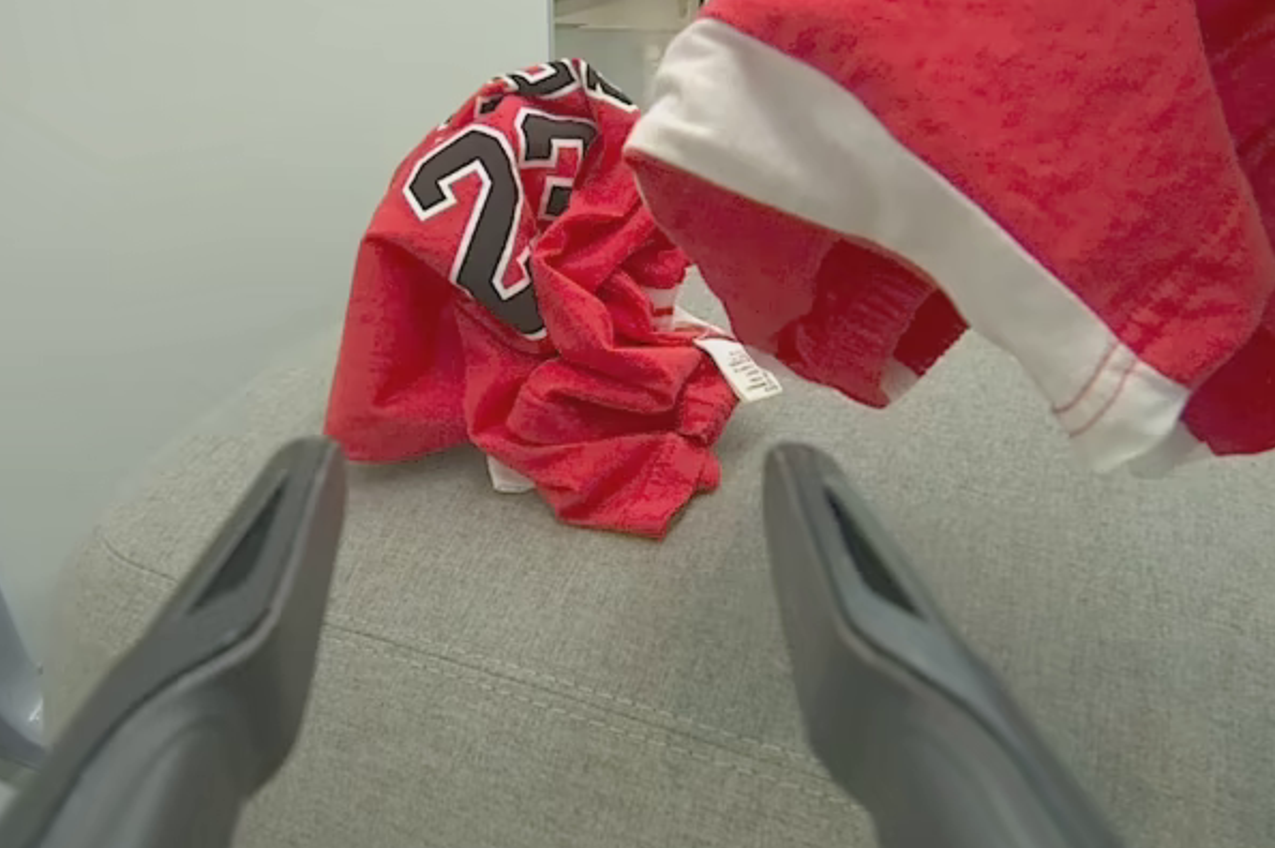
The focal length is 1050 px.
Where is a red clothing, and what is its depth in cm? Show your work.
Location: (515, 347)
Edge pixels: (515, 470), (600, 77)
Size in the image = √((600 - 515)² + (470 - 77)²) = 402 px
Real size ≈ 14.6 cm
Depth = focal length · real size / size in the image = 1050 · 14.6 / 402 = 38.1 cm
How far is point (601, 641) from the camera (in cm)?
33.3
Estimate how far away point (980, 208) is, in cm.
19.2
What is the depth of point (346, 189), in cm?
96.9
